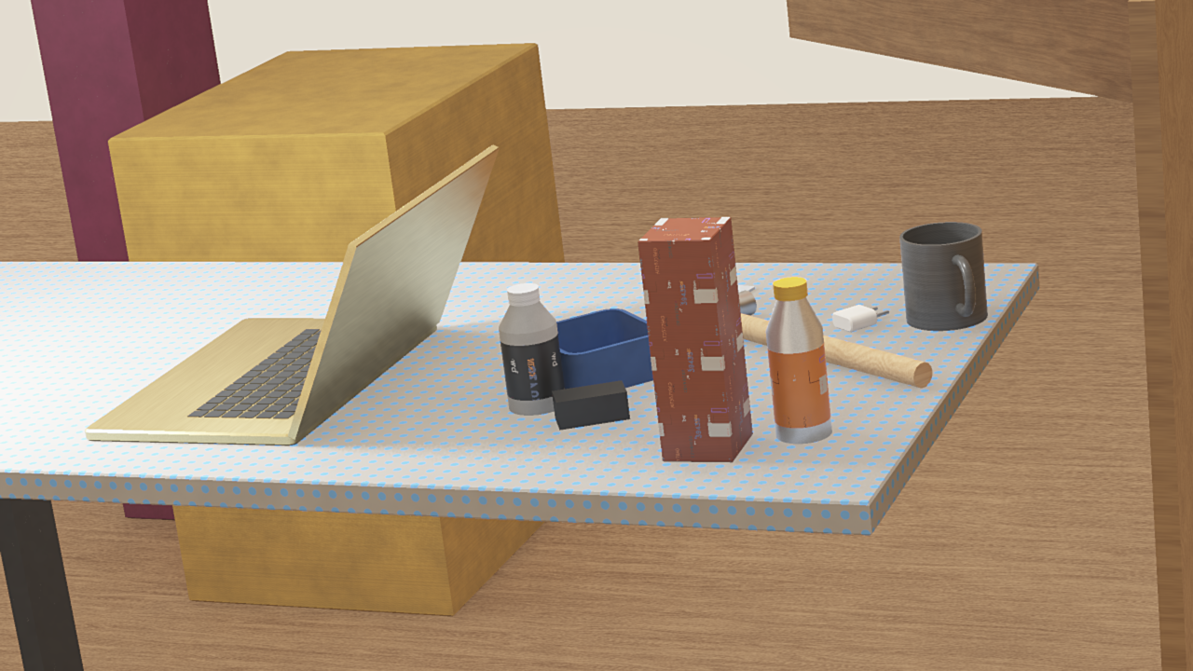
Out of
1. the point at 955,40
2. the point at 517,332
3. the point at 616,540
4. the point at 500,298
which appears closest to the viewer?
the point at 517,332

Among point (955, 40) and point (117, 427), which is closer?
point (117, 427)

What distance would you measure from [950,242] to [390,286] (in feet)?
1.854

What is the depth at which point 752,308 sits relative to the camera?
8.690ft

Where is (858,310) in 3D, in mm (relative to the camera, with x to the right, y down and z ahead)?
(263, -25, 2584)

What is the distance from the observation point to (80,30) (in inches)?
170.47

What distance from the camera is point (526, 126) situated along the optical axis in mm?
4292

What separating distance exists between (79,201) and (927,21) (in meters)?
3.495

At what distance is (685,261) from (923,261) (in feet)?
1.295

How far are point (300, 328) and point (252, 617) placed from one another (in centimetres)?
148.4

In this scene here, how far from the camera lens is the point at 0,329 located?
292.9 centimetres

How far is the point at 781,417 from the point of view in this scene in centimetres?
229.4

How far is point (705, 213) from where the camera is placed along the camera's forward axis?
6141 millimetres

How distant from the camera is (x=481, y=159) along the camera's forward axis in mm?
2605

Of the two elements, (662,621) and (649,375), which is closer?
(649,375)

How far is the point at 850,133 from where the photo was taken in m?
6.721

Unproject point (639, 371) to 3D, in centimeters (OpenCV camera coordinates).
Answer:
(4.2, 3.5, 249.3)
